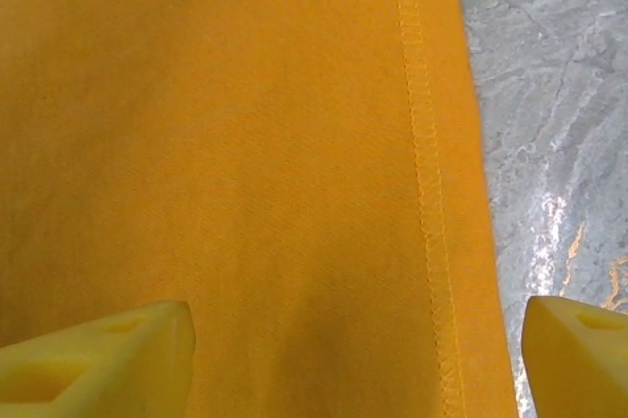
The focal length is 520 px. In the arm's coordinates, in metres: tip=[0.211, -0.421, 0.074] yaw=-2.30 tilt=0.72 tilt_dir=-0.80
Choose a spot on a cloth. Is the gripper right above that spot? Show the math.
Cloth: pixel (198, 91)
Spot straight below the gripper: (344, 311)
Gap right in the picture ≈ -0.044 m
Gap up in the picture ≈ 0.061 m
Picture right, in the arm's axes = (cos(yaw), sin(yaw)) = (cos(-2.30), sin(-2.30)) = (-0.666, -0.746)
Picture up, in the arm's axes = (-sin(yaw), cos(yaw)) = (0.746, -0.666)
Move = gap right × picture right + gap up × picture up = -0.044 × (-0.666, -0.746) + 0.061 × (0.746, -0.666) = (0.075, -0.008) m
Goal = tip + move = (0.211, -0.421) + (0.075, -0.008) = (0.286, -0.429) m
Distance to move = √(0.075² + (-0.008)²) = 0.075 m
Lined up (within 0.02 m)? 0.075 ≥ 0.02, so no
